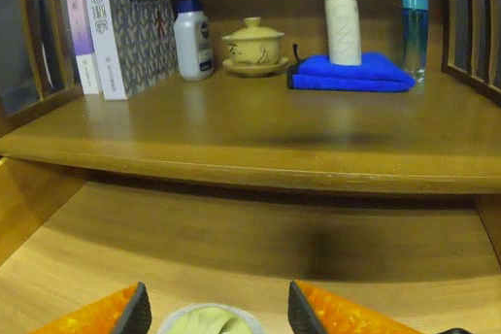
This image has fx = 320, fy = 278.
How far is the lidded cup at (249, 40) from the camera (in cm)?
40.4
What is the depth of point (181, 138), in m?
0.245
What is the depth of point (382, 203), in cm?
30.7
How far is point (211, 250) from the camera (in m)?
0.276
